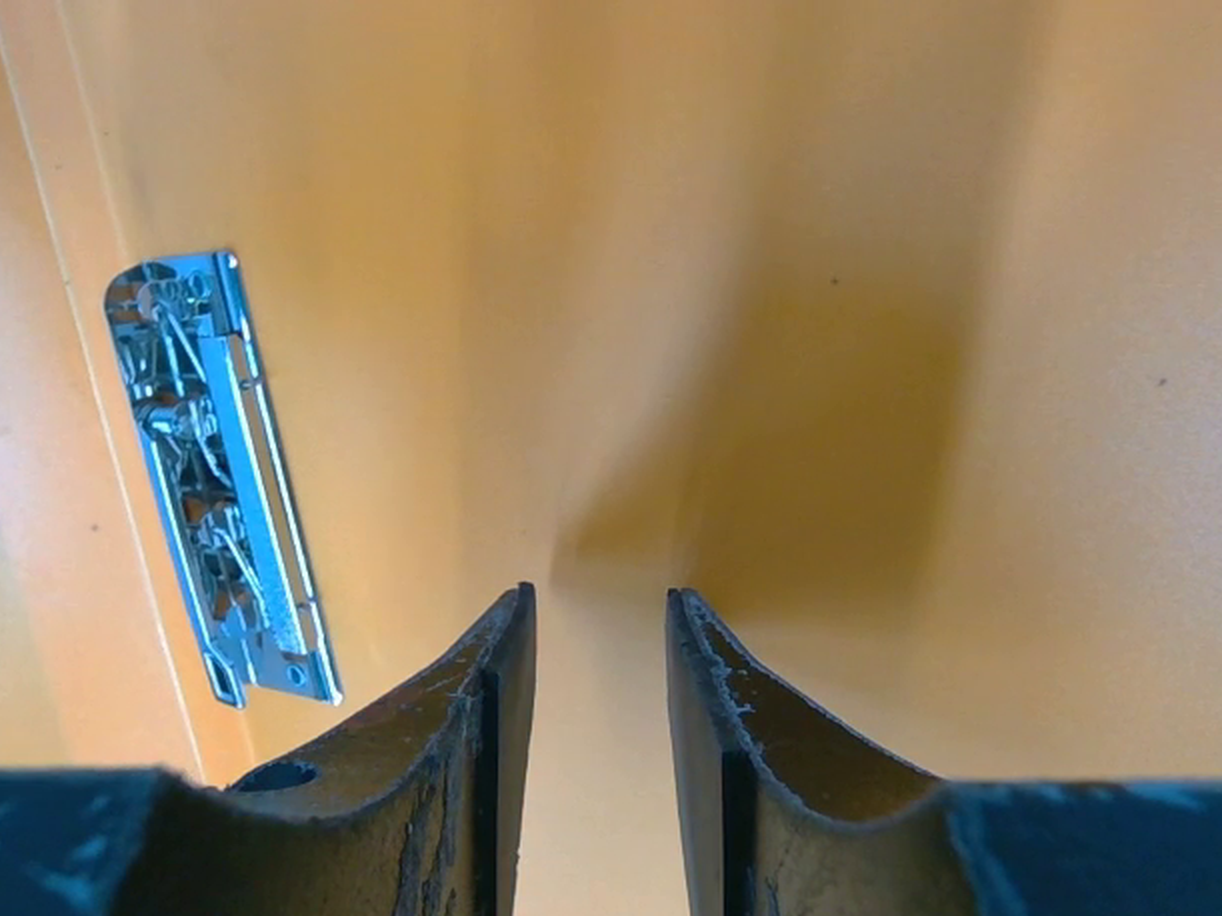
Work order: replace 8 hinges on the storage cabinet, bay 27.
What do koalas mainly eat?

Koalas mainly eat eucalyptus leaves.

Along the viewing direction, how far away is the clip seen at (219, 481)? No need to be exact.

18 cm

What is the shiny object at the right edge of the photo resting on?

The shiny object is actually on the left side, resting on an orange-brown surface.

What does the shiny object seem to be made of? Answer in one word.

Metal

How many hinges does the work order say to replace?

8 hinges

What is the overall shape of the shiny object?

Long, narrow and roughly rectangular

